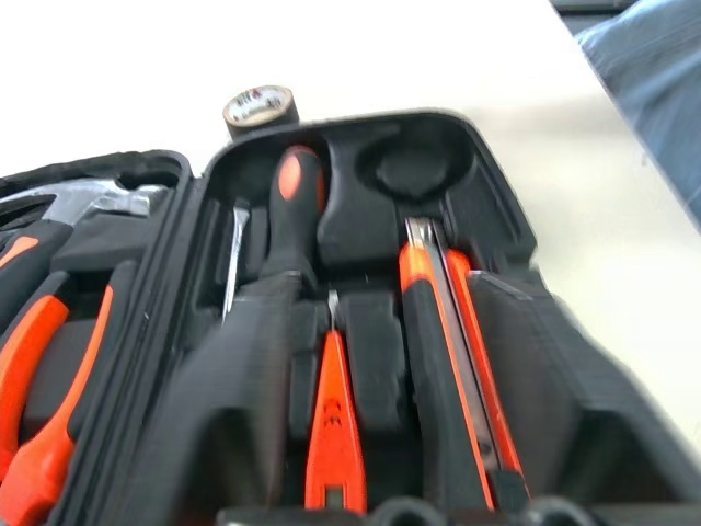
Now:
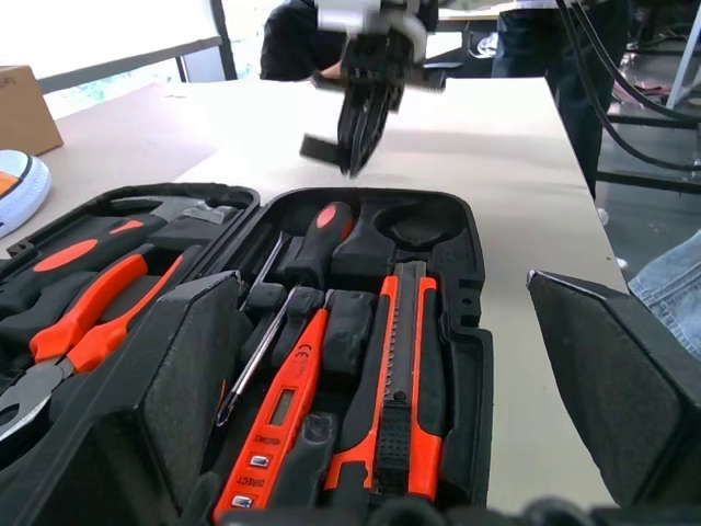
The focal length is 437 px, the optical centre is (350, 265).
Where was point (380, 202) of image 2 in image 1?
[351, 137]
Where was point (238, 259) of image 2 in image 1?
[191, 270]
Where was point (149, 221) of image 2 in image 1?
[47, 234]
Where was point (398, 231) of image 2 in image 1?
[387, 177]
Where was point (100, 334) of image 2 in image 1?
[32, 462]
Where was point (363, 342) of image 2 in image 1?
[406, 380]
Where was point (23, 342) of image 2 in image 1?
out of view
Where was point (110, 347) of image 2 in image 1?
[54, 477]
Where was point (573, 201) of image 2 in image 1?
[576, 81]
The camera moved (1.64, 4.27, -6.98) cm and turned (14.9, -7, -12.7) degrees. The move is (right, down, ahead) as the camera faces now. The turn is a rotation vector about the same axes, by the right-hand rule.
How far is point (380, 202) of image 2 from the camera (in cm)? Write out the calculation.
In image 1: (351, 137)
Lens distortion: small
Without the rotation = (351, 137) rotated by (-14.9, 7, 12.7) degrees = (418, 262)
Parallax in y = 262 - 202 = 60 px
Pixels from centre = 262 - 265 = -3 px
Depth = (focal length * move down - pixels from centre * move ahead) / parallax = (437 * 4.27 - (-3) * (-6.98)) / 60 = (1865.99 - 20.94) / 60 = 1845.05 / 60 = 30.8 cm
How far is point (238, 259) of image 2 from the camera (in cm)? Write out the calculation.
In image 1: (191, 270)
Lens distortion: small
Without the rotation = (191, 270) rotated by (-14.9, 7, 12.7) degrees = (236, 354)
Parallax in y = 354 - 259 = 95 px
Pixels from centre = 354 - 265 = 89 px
Depth = (focal length * move down - pixels from centre * move ahead) / parallax = (437 * 4.27 - 89 * (-6.98)) / 95 = (1865.99 - (-621.22)) / 95 = 2487.21 / 95 = 26.2 cm
